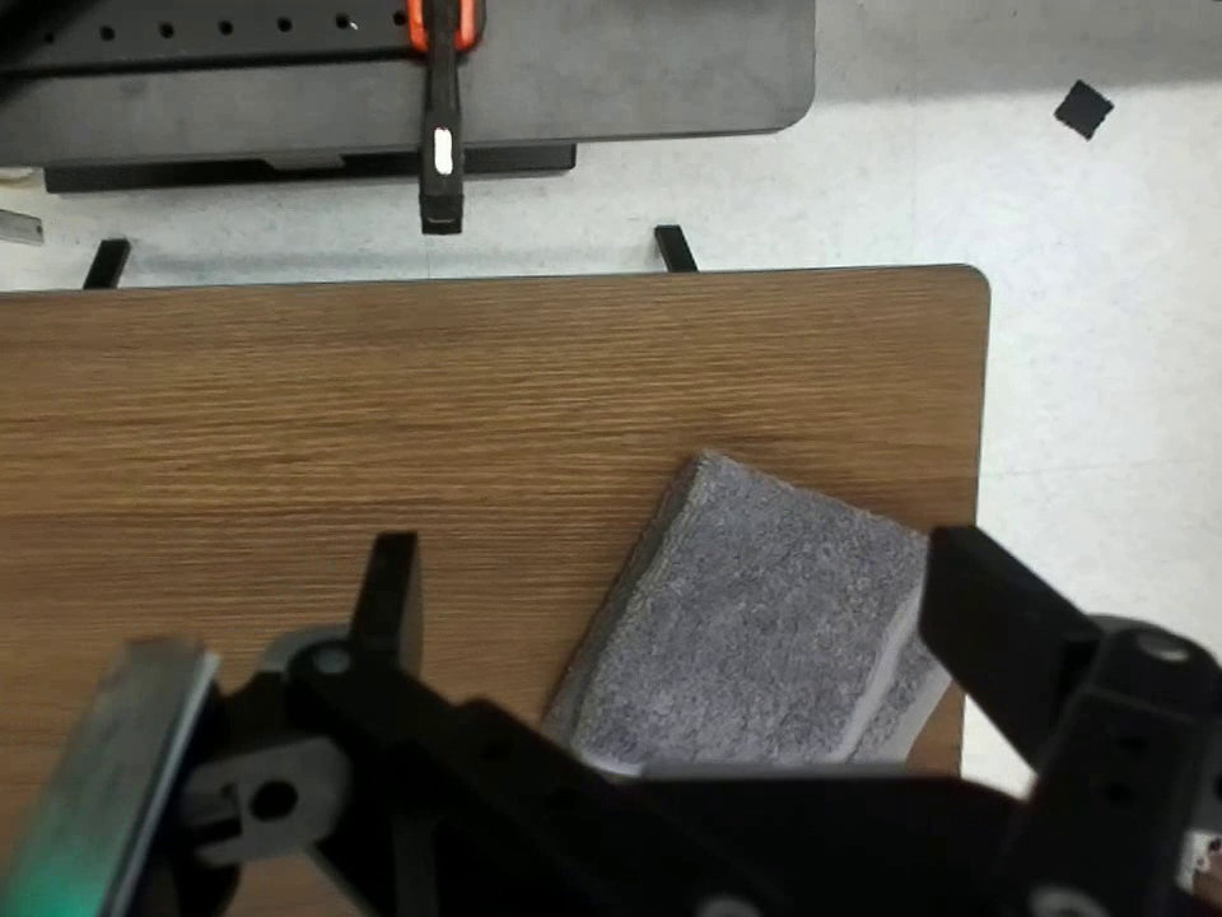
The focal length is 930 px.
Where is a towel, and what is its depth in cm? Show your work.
Position in the image: (761, 625)
Edge pixels: (612, 590), (928, 717)
Apparent span = √((928 − 612)² + (717 − 590)²) = 341 px
Real span ≈ 18.5 cm
Distance = focal length × real span ÷ apparent span = 930 × 18.5 ÷ 341 = 50.5 cm
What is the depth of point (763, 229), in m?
1.185
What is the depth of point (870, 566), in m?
0.492
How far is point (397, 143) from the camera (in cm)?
45.3
